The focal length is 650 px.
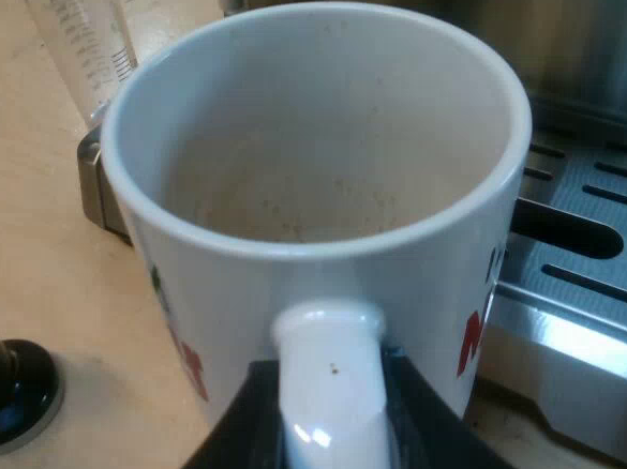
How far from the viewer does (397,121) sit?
0.539ft

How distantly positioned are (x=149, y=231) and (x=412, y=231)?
0.148ft

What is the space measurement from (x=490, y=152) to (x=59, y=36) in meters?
0.29

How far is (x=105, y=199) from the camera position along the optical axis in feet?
1.05

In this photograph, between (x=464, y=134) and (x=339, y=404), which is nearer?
(x=339, y=404)

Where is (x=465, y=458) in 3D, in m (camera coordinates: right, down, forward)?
(0.018, 0.026, 0.075)

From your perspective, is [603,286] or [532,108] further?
[532,108]

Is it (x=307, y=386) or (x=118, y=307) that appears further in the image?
(x=118, y=307)

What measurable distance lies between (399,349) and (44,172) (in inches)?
13.01

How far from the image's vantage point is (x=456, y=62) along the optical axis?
0.476ft

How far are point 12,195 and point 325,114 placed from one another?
0.28m

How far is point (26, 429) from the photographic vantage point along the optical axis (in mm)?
267

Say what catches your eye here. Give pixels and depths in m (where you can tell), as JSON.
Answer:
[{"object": "clear measuring glass", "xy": [79, 40]}, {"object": "tamper", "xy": [10, 388], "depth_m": 0.268}]

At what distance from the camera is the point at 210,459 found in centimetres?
7.7

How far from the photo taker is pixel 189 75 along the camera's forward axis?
0.486 feet

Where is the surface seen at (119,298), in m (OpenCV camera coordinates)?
(-0.094, 0.031, 0.320)

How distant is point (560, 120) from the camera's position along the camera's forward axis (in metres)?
0.30

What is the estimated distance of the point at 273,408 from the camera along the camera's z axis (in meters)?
0.09
